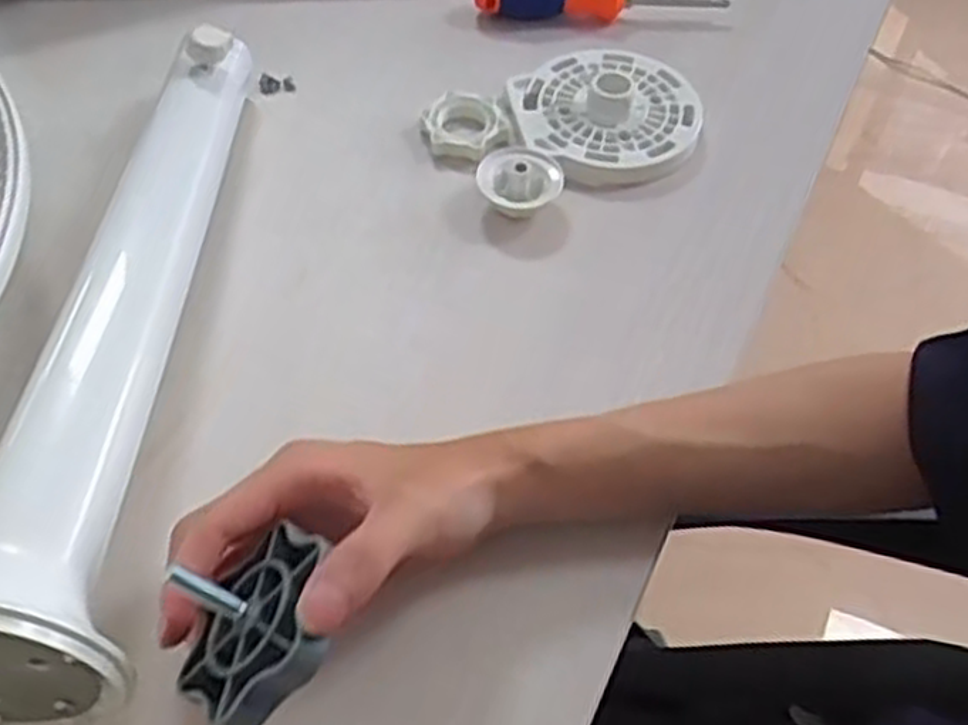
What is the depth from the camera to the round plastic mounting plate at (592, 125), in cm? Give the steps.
Edges: (509, 114), (703, 114)
Actual span across the line of sight ≈ 12.7 cm
Apparent span = 703 − 509 = 194 px
Focal length ≈ 990 px
Distance from the camera = focal length × actual span ÷ apparent span = 990 × 12.7 ÷ 194 = 64.8 cm
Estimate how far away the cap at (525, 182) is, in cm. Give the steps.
Edges: (475, 181), (564, 181)
Actual span across the line of sight ≈ 5.4 cm
Apparent span = 564 − 475 = 89 px
Distance from the camera = focal length × actual span ÷ apparent span = 990 × 5.4 ÷ 89 = 60.1 cm
